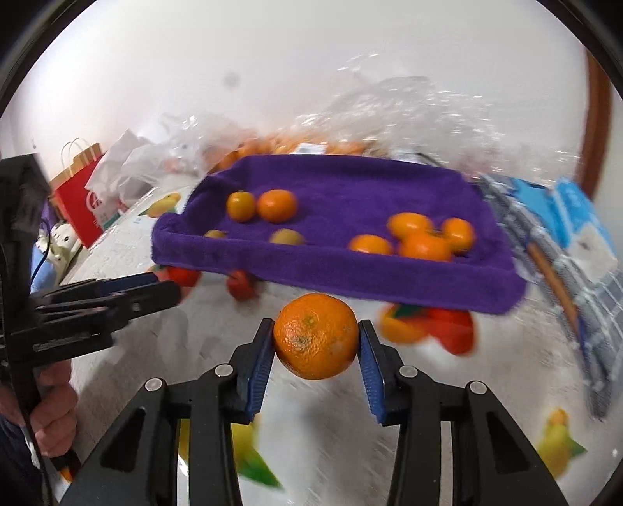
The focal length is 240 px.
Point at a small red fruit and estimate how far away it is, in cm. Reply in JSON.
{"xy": [241, 283], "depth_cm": 17.9}
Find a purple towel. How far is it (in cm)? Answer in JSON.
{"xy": [347, 197], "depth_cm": 29.2}
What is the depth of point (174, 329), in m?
0.167
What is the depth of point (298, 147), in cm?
38.2
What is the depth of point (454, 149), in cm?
33.4
